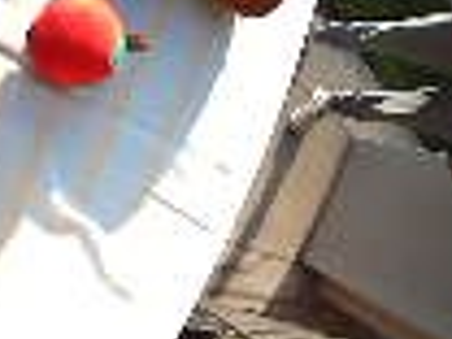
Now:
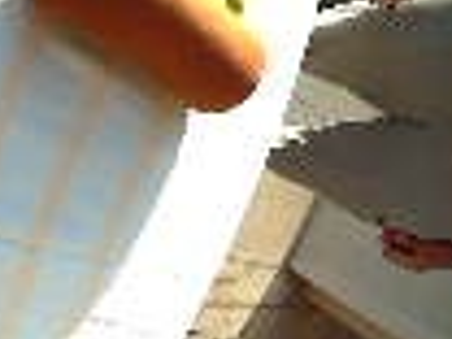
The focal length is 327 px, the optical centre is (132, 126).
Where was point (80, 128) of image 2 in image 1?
[157, 23]
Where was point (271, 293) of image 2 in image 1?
[284, 288]
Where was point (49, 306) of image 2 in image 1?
[122, 175]
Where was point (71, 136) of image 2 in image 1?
[151, 28]
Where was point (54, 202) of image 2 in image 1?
[135, 77]
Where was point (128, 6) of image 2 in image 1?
out of view
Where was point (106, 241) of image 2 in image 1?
[171, 119]
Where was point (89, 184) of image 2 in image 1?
[161, 68]
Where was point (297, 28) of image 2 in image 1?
out of view
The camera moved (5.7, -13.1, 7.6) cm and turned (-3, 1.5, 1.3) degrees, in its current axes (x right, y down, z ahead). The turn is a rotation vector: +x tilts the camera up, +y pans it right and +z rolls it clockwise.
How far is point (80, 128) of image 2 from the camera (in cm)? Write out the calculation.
Same point in image 1: (157, 23)
Lens distortion: small
With the camera's turn undone = (157, 23) rotated by (3, -1.5, -1.3) degrees = (146, 4)
Disparity in y = 4 − 128 = -124 px
Pixels from centre = 4 − 126 = -122 px
Depth = (focal length × move down − pixels from centre × move ahead) ÷ disparity = (327 × (-13.1) − (-122) × 7.6) ÷ (-124) = (-4283.7 − (-927.2)) ÷ (-124) = -3356.5 ÷ (-124) = 27.1 cm
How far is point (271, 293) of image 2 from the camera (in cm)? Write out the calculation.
Same point in image 1: (284, 288)
Lens distortion: too large to triangulate
Estimated depth ≈ 158.2 cm
